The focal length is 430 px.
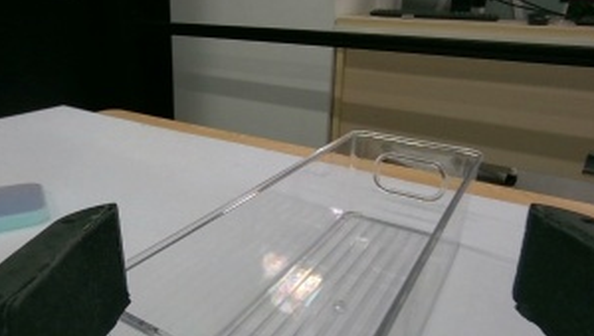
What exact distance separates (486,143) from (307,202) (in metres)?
1.247

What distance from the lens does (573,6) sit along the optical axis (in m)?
1.540

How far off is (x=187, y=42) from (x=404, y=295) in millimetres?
1807

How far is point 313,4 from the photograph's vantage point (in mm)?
1479

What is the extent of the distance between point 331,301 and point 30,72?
4.737 feet

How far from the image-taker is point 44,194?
0.363 metres

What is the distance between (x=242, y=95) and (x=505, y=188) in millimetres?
1376

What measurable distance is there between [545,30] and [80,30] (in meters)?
1.438

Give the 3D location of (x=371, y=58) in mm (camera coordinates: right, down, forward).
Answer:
(249, -369, 1487)

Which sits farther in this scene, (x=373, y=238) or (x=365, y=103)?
(x=365, y=103)

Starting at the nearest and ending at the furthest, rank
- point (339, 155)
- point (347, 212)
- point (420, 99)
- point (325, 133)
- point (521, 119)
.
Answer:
point (339, 155), point (347, 212), point (521, 119), point (420, 99), point (325, 133)

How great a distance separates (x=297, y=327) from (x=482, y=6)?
1.906m

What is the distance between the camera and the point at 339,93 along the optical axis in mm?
1577

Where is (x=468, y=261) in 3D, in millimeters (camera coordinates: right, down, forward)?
(121, 67, 306)

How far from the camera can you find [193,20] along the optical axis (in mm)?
1700

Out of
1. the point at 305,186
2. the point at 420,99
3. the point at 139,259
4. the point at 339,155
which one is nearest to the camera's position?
the point at 139,259

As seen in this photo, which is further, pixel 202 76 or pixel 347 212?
pixel 202 76

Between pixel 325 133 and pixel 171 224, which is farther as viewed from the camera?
pixel 325 133

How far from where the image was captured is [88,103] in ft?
5.014

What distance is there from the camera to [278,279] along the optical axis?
0.271 m

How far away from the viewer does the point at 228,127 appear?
1.828 meters

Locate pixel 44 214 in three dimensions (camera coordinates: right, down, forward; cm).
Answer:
(-20.4, 3.8, 33.7)

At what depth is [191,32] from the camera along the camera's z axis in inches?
55.92
